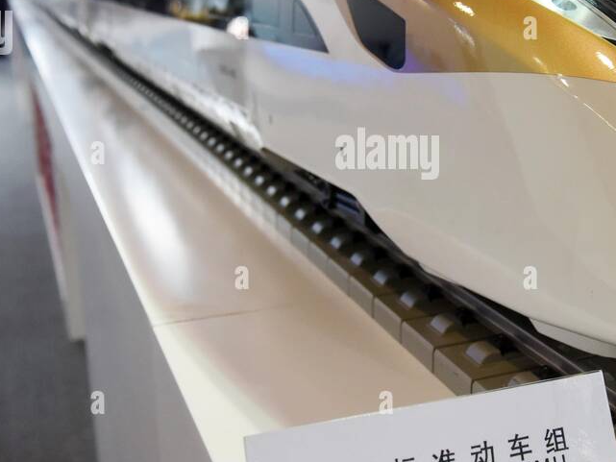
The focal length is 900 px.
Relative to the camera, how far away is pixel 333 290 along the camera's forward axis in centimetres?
256

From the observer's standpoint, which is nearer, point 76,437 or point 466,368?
point 466,368

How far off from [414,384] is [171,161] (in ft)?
8.04

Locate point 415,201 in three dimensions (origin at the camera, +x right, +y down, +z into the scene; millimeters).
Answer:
(254, -70, 2114)

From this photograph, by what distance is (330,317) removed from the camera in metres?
2.36

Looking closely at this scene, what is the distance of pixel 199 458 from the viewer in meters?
1.71

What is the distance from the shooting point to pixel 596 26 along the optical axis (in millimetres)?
1806

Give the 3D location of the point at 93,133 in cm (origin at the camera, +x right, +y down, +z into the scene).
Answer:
(-110, -51, 478)

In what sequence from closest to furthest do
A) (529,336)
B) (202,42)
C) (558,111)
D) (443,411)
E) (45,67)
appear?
(443,411) → (558,111) → (529,336) → (202,42) → (45,67)

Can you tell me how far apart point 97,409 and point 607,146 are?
2.58 metres

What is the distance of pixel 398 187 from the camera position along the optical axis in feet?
7.15

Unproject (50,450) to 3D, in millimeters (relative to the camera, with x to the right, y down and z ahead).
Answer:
(-1226, 1053, 4498)

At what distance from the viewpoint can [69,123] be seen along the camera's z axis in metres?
4.89

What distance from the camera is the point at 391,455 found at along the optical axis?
127cm

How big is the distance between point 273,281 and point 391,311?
0.47m

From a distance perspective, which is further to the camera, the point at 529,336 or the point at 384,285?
the point at 384,285

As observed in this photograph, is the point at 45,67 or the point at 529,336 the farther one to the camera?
the point at 45,67

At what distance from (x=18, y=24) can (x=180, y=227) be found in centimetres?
1140

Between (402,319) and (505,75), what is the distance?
676 mm

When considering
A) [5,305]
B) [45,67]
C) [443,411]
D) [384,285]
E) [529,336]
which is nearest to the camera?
[443,411]

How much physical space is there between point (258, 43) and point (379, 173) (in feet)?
3.63

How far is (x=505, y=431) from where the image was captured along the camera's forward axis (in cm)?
132

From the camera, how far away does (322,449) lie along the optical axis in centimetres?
126
